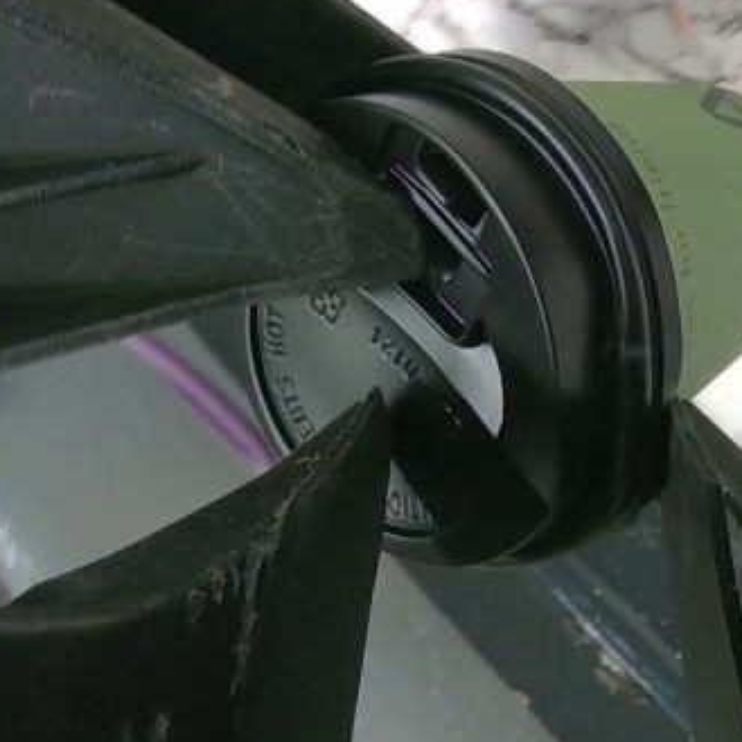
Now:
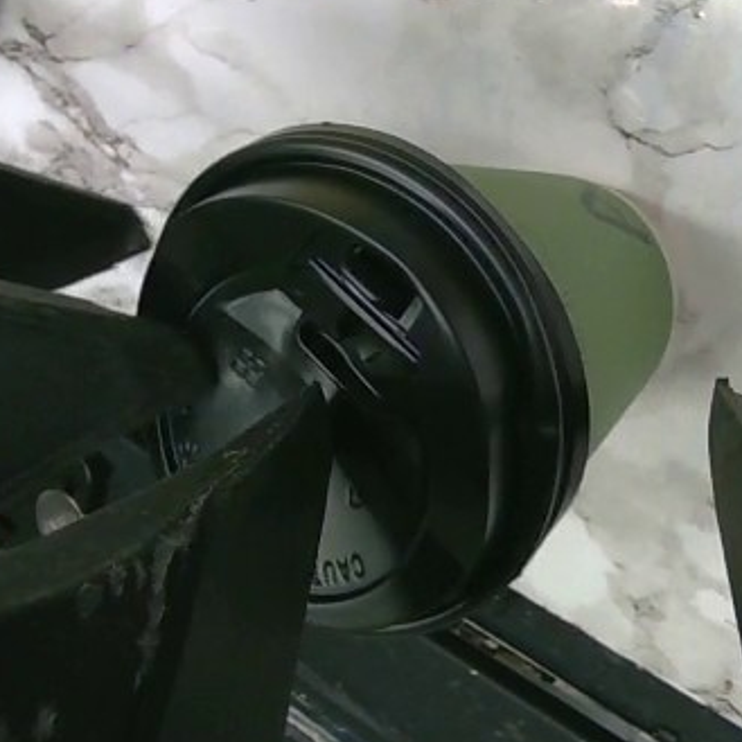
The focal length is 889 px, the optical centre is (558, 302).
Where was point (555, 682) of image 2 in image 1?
hidden
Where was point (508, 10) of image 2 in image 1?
out of view
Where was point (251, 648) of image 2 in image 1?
on the gripper
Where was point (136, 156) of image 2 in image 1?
out of view
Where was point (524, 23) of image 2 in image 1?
out of view
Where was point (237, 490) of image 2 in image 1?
on the gripper
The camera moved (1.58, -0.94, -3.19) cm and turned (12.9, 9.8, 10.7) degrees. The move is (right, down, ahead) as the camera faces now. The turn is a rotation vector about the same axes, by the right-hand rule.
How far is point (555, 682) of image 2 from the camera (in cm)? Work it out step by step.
Match in image 1: hidden, so can't triangulate
Depth: about 29.1 cm
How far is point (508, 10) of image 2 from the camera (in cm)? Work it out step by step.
Match in image 1: out of view, so can't triangulate
Depth: about 24.6 cm
